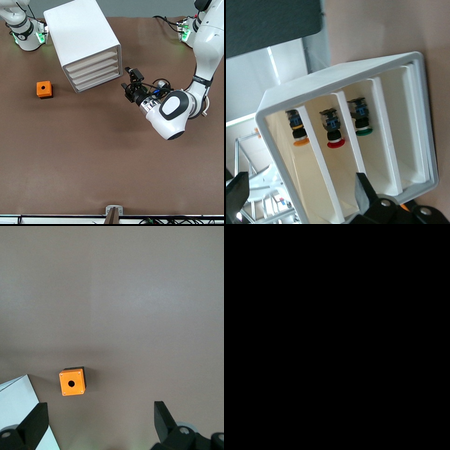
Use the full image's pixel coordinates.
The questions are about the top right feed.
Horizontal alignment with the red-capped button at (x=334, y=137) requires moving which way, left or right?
right

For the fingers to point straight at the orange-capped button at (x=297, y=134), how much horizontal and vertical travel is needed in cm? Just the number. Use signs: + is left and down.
(2.2, -0.3)

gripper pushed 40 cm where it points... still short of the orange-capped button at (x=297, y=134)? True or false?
False.

